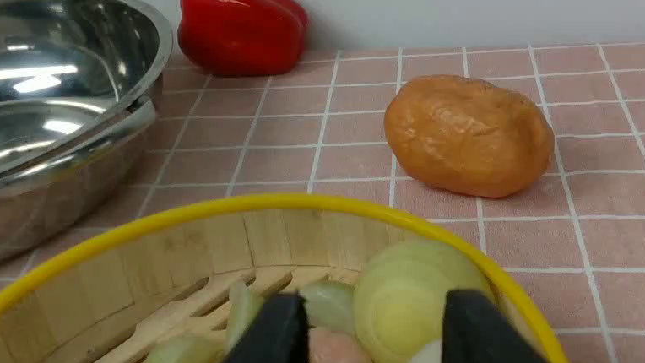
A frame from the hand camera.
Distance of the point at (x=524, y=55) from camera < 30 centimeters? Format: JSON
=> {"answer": false}
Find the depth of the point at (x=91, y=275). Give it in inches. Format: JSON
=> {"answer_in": 12.2}
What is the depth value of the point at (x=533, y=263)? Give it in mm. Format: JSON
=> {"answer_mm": 357}
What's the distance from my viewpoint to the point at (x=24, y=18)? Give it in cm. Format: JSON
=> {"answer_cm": 50.0}
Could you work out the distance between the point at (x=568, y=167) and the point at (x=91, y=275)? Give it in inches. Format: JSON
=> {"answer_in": 9.9}
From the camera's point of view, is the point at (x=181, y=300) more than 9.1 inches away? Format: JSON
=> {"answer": true}
